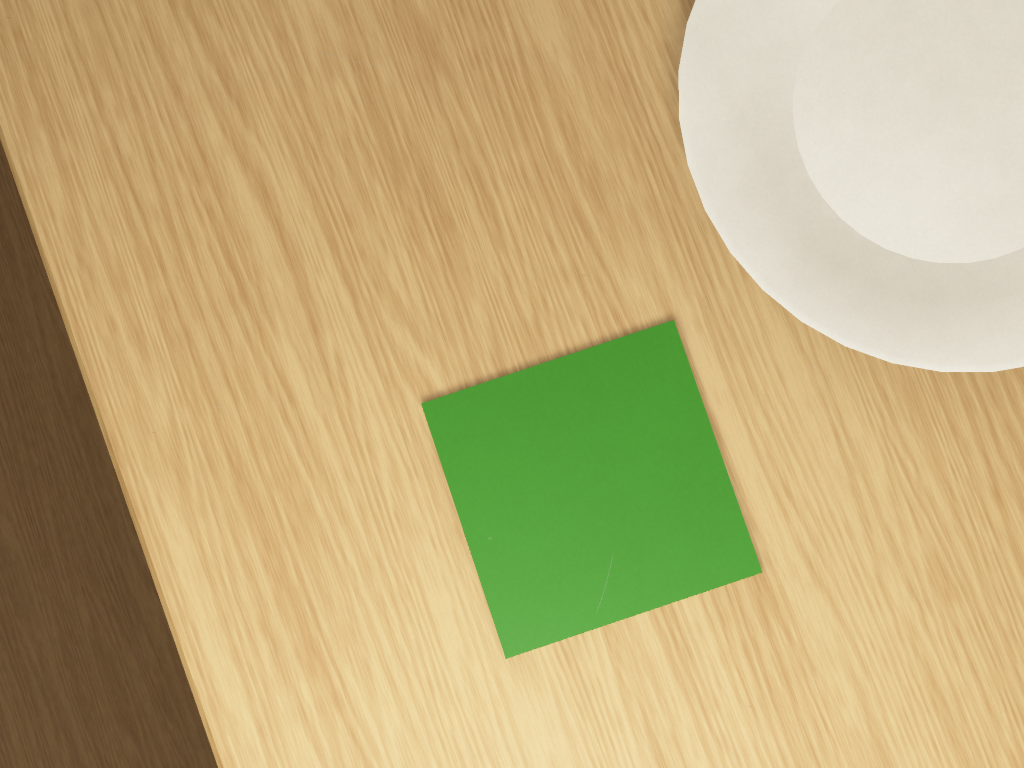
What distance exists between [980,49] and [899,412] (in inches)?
5.33

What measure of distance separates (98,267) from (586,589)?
208 mm

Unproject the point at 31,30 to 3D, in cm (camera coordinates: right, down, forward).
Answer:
(-17.4, -12.8, 84.4)

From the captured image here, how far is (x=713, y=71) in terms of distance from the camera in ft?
2.69

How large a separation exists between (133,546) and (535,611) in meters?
0.70

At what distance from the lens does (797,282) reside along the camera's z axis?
2.653ft

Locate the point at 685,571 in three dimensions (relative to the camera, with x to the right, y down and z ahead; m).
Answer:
(0.060, 0.065, 0.810)

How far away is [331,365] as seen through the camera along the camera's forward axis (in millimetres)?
825

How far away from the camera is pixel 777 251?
2.665 feet

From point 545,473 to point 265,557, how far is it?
102 mm

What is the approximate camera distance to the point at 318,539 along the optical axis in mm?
815

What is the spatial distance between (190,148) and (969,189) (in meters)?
0.28

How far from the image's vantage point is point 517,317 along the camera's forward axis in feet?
2.71

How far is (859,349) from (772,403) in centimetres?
4.0

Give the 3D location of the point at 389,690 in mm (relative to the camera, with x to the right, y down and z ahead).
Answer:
(-43, 106, 807)

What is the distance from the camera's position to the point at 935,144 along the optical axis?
2.729 ft

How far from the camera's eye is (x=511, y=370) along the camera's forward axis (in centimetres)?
82.4

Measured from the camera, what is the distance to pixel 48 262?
0.83 meters
